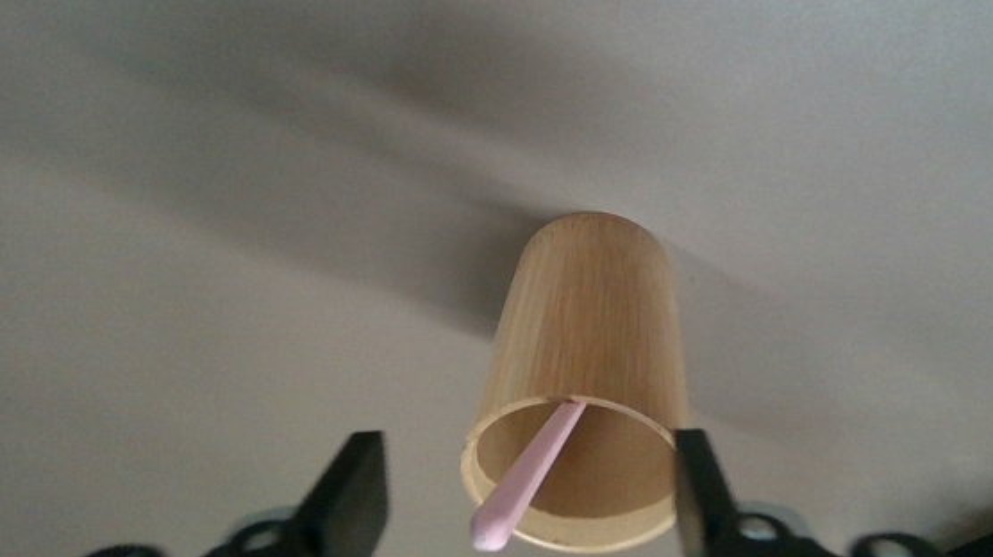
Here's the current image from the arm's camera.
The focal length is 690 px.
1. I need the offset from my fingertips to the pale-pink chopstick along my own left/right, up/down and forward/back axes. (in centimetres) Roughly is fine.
left: 1 cm, down: 0 cm, back: 3 cm
